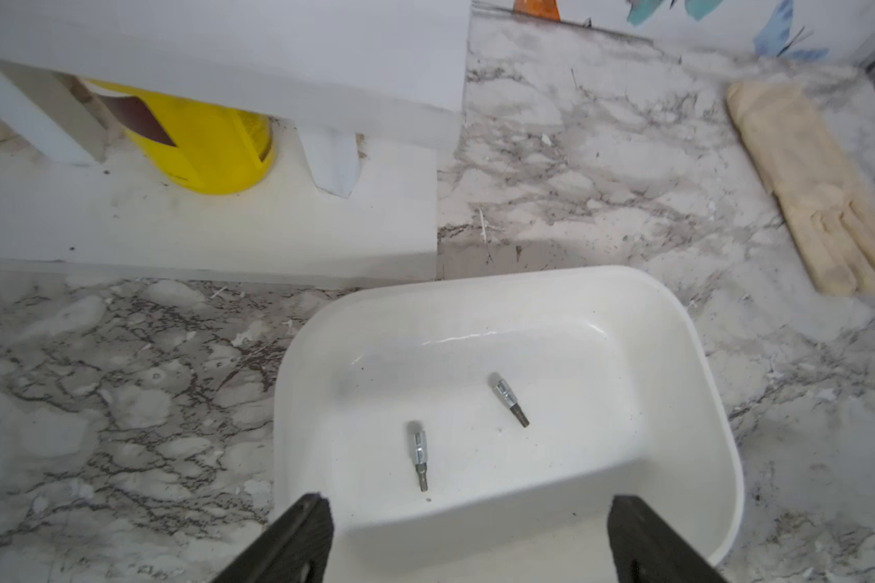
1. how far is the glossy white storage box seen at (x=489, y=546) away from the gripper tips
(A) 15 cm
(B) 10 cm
(A)
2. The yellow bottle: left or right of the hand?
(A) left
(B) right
(A)
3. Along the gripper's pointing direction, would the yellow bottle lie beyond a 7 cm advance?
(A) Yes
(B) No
(A)
